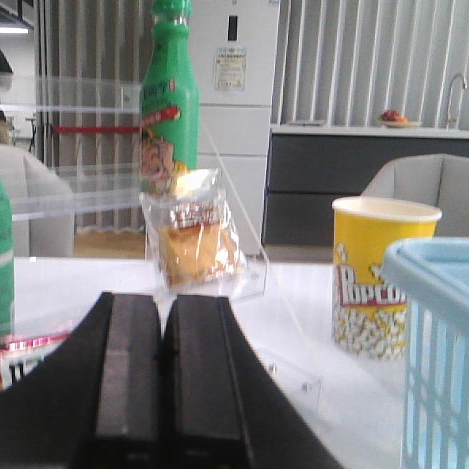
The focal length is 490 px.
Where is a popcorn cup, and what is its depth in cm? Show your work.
Pixel: (369, 305)
Edge pixels: (373, 358), (387, 199)
Span in the image = sqrt((387 - 373)**2 + (358 - 199)**2) = 160 px
Real span ~ 20.3 cm
Depth = focal length * real span / span in the image = 490 * 20.3 / 160 = 62.2 cm
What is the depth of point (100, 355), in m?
0.088
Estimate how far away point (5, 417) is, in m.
0.069
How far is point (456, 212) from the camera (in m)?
1.609
